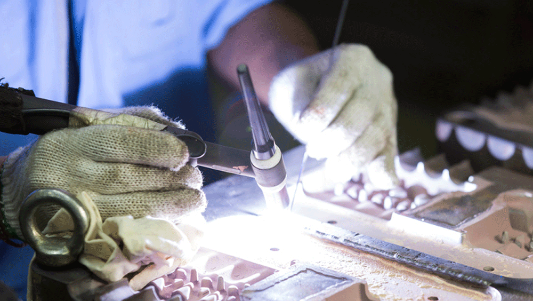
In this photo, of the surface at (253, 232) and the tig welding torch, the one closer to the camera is the tig welding torch.
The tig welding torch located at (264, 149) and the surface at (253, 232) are 14.5 centimetres apart.
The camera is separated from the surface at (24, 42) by 83.9 centimetres.
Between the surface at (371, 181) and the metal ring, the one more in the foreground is the metal ring.
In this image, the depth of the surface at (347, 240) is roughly 74.6 centimetres.
